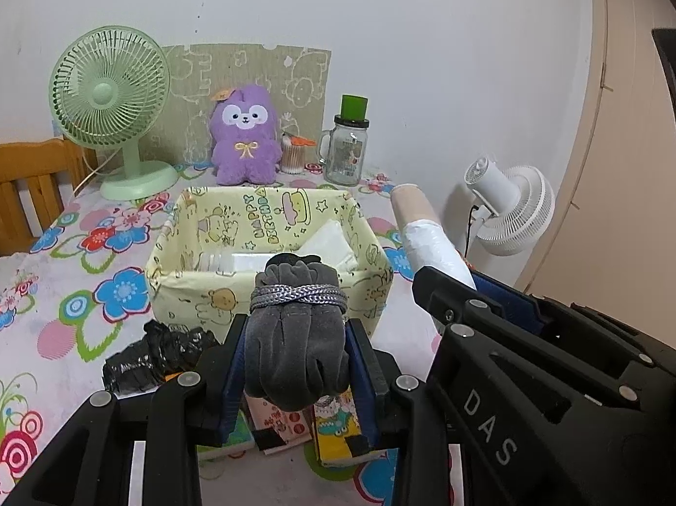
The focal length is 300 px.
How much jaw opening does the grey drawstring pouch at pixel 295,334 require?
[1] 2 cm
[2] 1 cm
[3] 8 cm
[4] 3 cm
4
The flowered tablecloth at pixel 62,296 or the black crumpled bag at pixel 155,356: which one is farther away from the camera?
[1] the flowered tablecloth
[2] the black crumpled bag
1
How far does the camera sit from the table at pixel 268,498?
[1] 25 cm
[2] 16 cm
2
